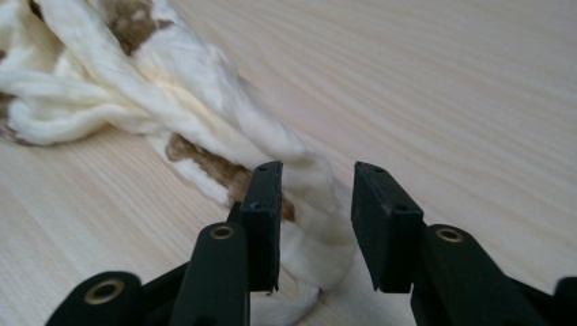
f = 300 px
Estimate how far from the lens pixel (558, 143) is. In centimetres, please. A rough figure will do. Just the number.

17

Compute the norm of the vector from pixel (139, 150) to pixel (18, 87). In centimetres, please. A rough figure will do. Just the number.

6

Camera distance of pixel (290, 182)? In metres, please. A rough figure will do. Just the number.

0.11

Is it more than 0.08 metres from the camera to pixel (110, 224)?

yep

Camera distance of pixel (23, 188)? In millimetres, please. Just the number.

143

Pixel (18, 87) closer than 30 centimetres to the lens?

yep

